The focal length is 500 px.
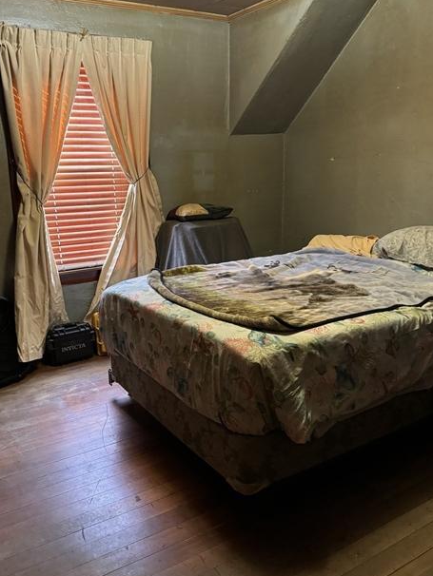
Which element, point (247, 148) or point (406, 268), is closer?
point (406, 268)

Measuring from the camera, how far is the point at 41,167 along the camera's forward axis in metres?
3.45

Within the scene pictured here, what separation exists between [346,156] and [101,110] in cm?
193

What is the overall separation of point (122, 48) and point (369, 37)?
1825mm

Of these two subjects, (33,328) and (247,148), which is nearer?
(33,328)

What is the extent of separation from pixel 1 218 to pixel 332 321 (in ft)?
8.12

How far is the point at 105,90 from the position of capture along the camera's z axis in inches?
143

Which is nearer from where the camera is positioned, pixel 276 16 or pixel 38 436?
pixel 38 436

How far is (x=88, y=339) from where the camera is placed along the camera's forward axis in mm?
3728

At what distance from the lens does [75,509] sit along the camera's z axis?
2133 mm

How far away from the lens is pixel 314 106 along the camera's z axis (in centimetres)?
420

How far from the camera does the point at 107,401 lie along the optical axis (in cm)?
310

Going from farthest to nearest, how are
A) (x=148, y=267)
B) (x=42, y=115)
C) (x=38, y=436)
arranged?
1. (x=148, y=267)
2. (x=42, y=115)
3. (x=38, y=436)

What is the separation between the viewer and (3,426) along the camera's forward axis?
2821mm

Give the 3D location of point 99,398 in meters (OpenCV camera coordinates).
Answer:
(-0.73, 0.69, 3.14)

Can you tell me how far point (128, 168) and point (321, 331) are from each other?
7.80ft

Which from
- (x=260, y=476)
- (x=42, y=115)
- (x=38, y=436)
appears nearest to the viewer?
(x=260, y=476)

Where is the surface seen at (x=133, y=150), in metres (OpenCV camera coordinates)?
(-0.64, -1.06, 3.83)

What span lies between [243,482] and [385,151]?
8.88ft

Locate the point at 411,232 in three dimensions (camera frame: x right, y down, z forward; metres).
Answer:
(1.26, -0.36, 3.24)

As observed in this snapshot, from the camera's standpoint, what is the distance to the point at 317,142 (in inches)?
166

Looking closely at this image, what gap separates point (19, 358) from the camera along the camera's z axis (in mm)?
3433

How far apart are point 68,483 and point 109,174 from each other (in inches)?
93.2
